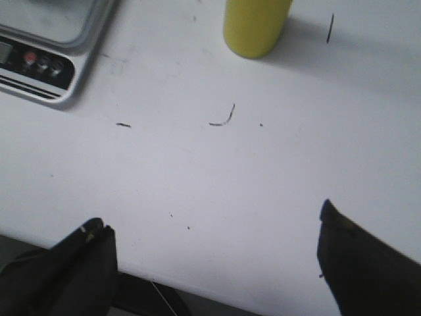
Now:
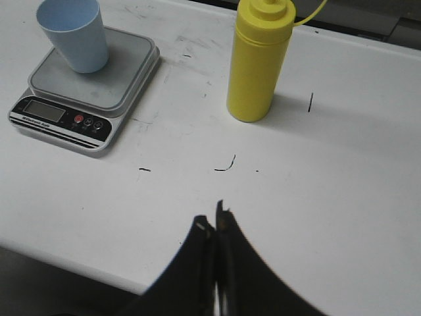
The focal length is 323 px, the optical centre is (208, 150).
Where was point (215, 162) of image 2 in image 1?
[210, 115]
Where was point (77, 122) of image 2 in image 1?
[30, 63]
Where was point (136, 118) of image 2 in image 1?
[107, 54]
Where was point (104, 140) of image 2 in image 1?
[66, 88]
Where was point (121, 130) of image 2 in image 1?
[88, 71]
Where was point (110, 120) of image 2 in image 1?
[72, 59]
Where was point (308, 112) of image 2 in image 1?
[326, 42]
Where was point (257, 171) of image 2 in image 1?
[261, 125]
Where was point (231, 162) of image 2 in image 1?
[230, 114]
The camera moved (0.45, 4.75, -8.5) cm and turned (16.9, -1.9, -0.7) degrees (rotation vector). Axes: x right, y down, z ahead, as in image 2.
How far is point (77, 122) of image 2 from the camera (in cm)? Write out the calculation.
In image 1: (30, 63)
Lens distortion: small
Without the rotation = (30, 63) rotated by (-16.9, 1.9, 0.7) degrees = (50, 159)
Disparity in y = 159 − 122 = 37 px
Pixels from centre = 159 − 150 = 9 px
Depth = (focal length × move down − pixels from centre × move ahead) / disparity = (323 × 4.75 − 9 × (-8.5)) / 37 = (1534.25 − (-76.5)) / 37 = 1610.75 / 37 = 43.5 cm
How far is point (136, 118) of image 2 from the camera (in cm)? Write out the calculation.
In image 1: (107, 54)
Lens distortion: small
Without the rotation = (107, 54) rotated by (-16.9, 1.9, 0.7) degrees = (123, 151)
Disparity in y = 151 − 118 = 33 px
Pixels from centre = 151 − 150 = 1 px
Depth = (focal length × move down − pixels from centre × move ahead) / disparity = (323 × 4.75 − 1 × (-8.5)) / 33 = (1534.25 − (-8.5)) / 33 = 1542.75 / 33 = 46.8 cm
